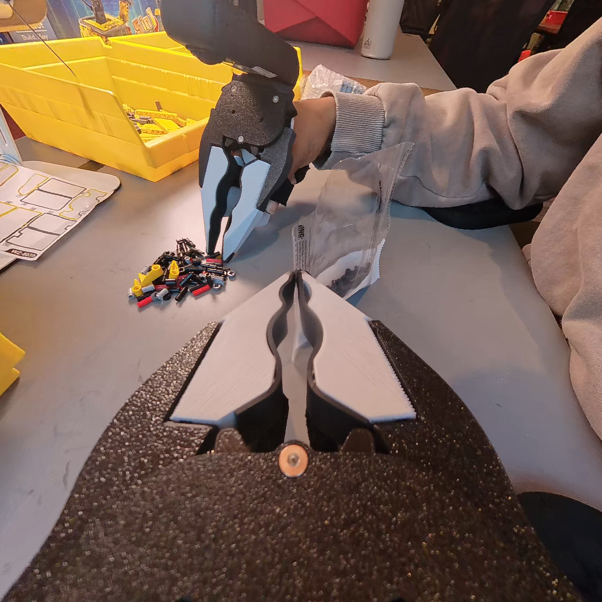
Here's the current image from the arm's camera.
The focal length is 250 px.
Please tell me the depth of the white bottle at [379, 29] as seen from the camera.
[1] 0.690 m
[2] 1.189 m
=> [1]
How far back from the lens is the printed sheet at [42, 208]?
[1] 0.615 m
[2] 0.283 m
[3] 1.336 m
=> [2]
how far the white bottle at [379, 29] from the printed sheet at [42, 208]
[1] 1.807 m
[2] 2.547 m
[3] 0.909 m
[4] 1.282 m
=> [3]
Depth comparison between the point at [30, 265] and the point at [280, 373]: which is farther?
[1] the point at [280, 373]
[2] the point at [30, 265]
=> [2]
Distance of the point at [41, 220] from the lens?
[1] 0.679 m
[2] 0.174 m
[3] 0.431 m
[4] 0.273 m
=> [4]
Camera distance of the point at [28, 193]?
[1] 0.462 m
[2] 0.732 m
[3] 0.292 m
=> [3]
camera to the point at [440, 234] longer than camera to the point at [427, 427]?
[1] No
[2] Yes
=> [2]
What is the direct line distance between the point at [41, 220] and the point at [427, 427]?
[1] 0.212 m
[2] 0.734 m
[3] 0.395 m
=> [3]
